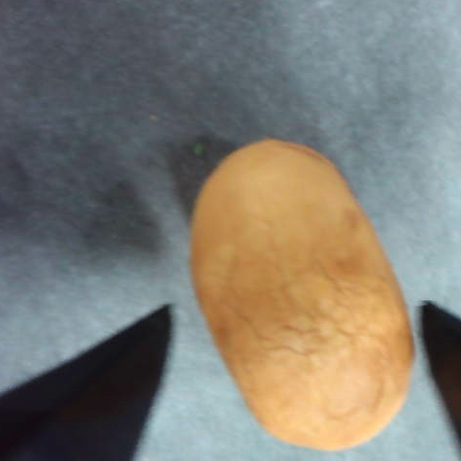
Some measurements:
Please work out how wide the potato is.
(a) 5.1 centimetres (b) 2.8 centimetres
=> a
What is the maximum extent of the potato?
(a) 8.9 centimetres (b) 16.7 centimetres
=> a
